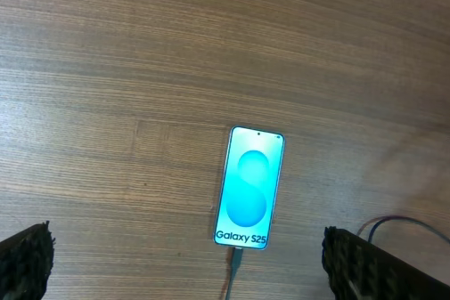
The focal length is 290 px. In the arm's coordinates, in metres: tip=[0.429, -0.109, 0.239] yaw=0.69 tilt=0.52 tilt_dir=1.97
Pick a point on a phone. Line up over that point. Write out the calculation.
Phone: at (252, 166)
Going straight down, the gripper lands at: (157, 176)
Gap right in the picture ≈ 0.116 m
Gap up in the picture ≈ 0.012 m
Picture right, in the arm's axes = (cos(yaw), sin(yaw)) = (cos(0.69), sin(0.69)) = (0.771, 0.637)
Picture up, in the arm's axes = (-sin(yaw), cos(yaw)) = (-0.637, 0.771)
Move = gap right × picture right + gap up × picture up = 0.116 × (0.771, 0.637) + 0.012 × (-0.637, 0.771) = (0.082, 0.083) m
Goal = tip + move = (0.429, -0.109) + (0.082, 0.083) = (0.511, -0.026) m
Length of the move = √(0.082² + 0.083²) = 0.117 m
Lined up before moving (within 0.02 m)? 0.117 ≥ 0.02, so no
